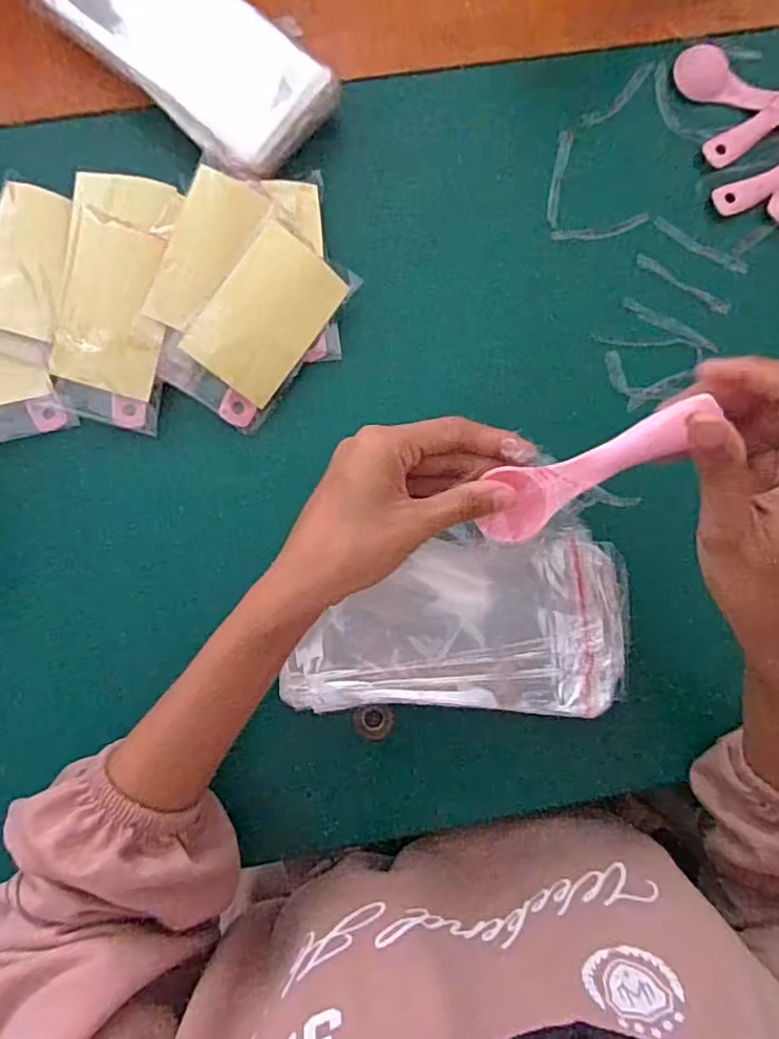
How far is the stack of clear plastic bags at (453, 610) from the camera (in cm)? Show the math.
Edge pixels: (290, 655), (626, 662)
True span ~ 19.7 cm
Apparent span = sqrt((626 - 290)**2 + (662 - 655)**2) = 336 px
Focal length ~ 620 px
Depth = focal length * true span / apparent span = 620 * 19.7 / 336 = 36.4 cm
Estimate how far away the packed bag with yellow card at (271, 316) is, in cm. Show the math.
Edge pixels: (330, 262), (202, 403)
True span ~ 11.5 cm
Apparent span = sqrt((330 - 202)**2 + (403 - 262)**2) = 190 px
Depth = focal length * true span / apparent span = 620 * 11.5 / 190 = 37.5 cm
